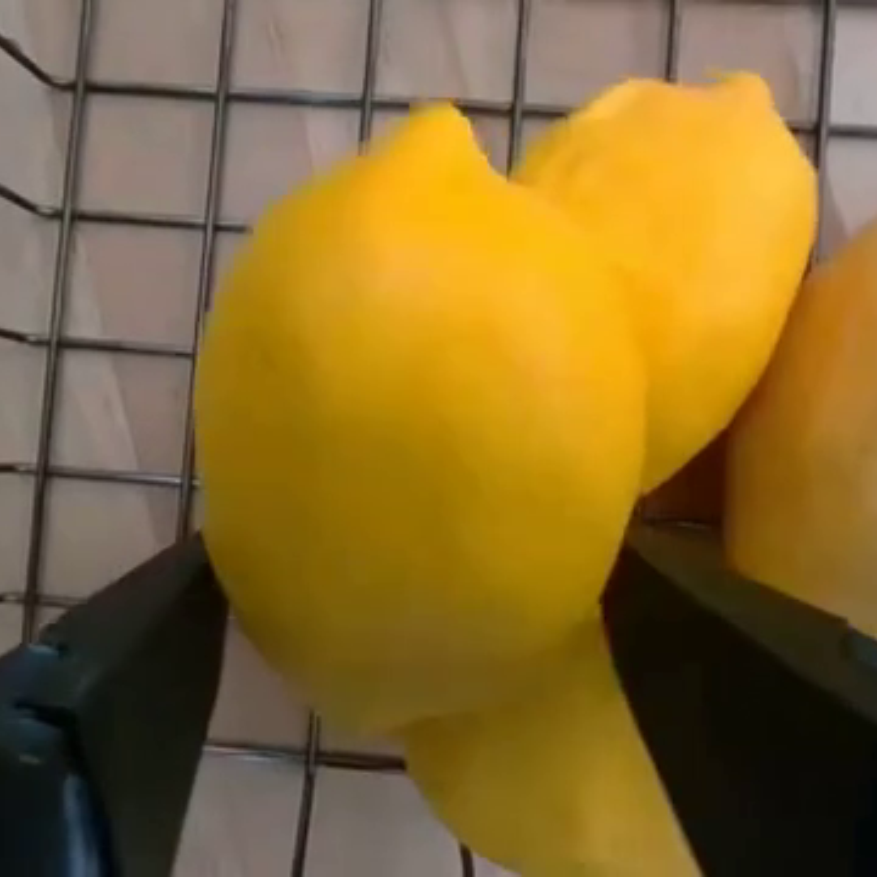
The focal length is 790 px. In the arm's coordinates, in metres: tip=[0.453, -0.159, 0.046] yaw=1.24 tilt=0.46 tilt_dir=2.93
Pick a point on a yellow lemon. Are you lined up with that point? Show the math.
Yellow lemon: pixel (420, 376)
Going straight down, the gripper lands at: (406, 570)
Error right in the picture ≈ 0.000 m
Error up in the picture ≈ 0.021 m
Picture right, in the arm's axes = (cos(yaw), sin(yaw)) = (cos(1.24), sin(1.24)) = (0.325, 0.946)
Picture up, in the arm's axes = (-sin(yaw), cos(yaw)) = (-0.946, 0.325)
Move = error right × picture right + error up × picture up = 0.000 × (0.325, 0.946) + 0.021 × (-0.946, 0.325) = (-0.020, 0.007) m
New position = tip + move = (0.453, -0.159) + (-0.020, 0.007) = (0.433, -0.152) m
Length of the move = √((-0.020)² + 0.007²) = 0.021 m
Lined up (within 0.02 m)? 0.021 ≥ 0.02, so no
